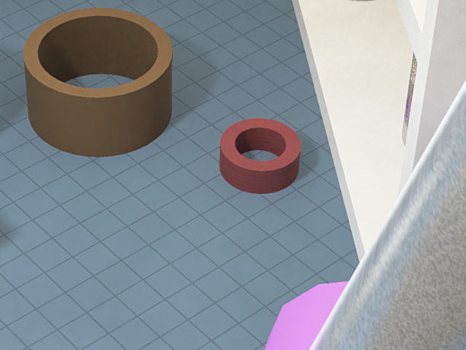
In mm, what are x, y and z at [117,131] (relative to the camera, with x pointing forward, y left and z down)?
(892, 72, -27)

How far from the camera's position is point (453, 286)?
442mm

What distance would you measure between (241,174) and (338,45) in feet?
0.475

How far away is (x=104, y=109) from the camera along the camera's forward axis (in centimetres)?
87.7

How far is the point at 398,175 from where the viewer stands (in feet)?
2.866

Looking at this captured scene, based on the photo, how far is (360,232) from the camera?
0.835 metres

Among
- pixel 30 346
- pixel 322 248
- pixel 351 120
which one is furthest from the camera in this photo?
pixel 351 120

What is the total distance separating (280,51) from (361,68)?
6.7cm

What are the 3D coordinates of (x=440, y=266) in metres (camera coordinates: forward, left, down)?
(0.443, -0.064, 0.028)

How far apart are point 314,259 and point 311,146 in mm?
102

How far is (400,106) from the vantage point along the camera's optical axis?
0.923 m

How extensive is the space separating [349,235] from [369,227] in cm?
2.2

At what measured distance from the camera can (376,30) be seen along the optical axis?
985 millimetres

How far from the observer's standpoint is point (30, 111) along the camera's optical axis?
35.98 inches

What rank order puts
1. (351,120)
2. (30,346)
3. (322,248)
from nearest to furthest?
(30,346) → (322,248) → (351,120)

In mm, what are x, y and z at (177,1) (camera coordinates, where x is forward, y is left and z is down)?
(1032, 40, -125)

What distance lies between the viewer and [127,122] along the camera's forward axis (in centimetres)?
89.0

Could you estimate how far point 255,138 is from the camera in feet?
2.972

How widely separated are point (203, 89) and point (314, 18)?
9.8 centimetres

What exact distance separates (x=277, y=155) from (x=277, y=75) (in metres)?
0.083

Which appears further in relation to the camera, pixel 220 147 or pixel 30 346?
pixel 220 147

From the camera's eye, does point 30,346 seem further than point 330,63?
No

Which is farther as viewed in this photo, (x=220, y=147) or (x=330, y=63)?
(x=330, y=63)
